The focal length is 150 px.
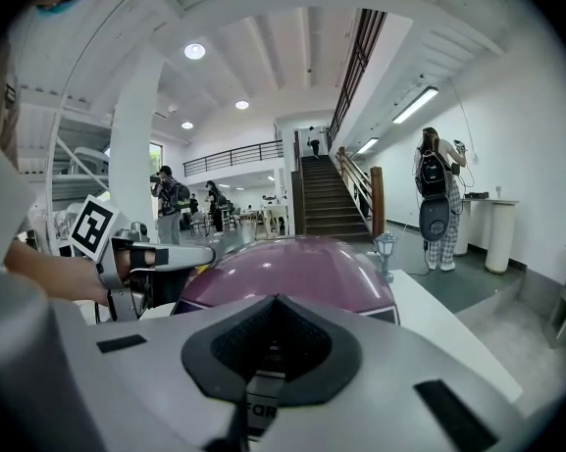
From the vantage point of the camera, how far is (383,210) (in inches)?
87.00

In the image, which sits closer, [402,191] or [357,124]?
[357,124]

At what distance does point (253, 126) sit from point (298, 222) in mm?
6336

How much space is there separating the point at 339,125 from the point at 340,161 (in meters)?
1.232

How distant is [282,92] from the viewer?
563.4 centimetres

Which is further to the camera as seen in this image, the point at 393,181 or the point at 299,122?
the point at 299,122

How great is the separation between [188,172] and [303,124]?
6.679m

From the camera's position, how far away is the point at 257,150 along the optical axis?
257.75 inches

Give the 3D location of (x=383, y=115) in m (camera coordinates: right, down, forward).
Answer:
(2.179, -2.373, 2.389)

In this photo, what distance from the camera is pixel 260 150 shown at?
648.3 cm

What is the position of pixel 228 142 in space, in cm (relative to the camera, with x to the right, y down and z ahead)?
(-277.7, -424.4, 664.4)

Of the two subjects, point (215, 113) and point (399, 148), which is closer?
point (399, 148)

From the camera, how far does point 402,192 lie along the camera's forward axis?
3.098 metres

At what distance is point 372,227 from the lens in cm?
241.4

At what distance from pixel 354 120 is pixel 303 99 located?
16.066ft

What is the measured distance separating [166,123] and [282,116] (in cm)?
577.6

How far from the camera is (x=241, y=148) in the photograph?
6512 millimetres

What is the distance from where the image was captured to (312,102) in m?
5.634

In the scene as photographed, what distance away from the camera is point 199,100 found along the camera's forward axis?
16.308ft

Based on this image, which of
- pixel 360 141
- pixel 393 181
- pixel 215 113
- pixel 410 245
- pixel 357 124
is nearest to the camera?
pixel 410 245

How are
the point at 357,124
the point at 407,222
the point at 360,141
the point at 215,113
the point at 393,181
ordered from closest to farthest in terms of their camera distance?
the point at 357,124 < the point at 407,222 < the point at 393,181 < the point at 360,141 < the point at 215,113

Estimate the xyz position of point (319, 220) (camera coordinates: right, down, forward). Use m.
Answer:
(0.761, -0.123, 3.057)

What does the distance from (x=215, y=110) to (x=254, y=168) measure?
3998 millimetres
